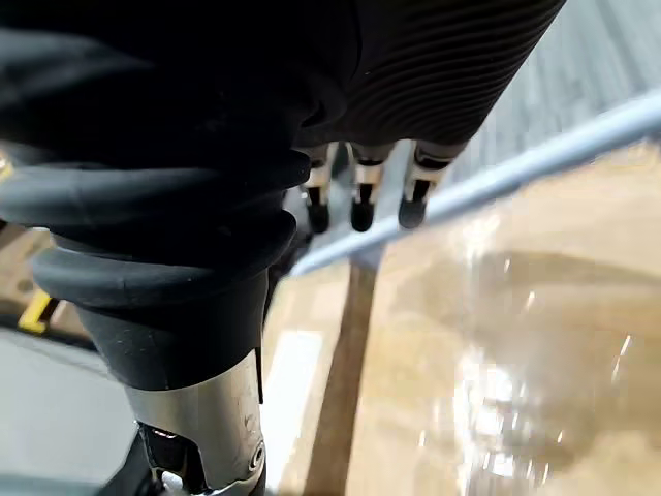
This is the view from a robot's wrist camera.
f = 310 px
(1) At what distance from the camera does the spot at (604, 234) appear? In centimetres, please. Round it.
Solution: 14
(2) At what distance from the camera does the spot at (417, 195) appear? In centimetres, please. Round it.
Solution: 15
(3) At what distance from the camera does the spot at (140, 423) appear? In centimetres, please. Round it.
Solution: 7
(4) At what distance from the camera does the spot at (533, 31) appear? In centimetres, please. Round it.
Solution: 6
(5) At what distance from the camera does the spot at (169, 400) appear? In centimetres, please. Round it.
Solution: 7
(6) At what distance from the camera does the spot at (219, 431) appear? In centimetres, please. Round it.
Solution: 8
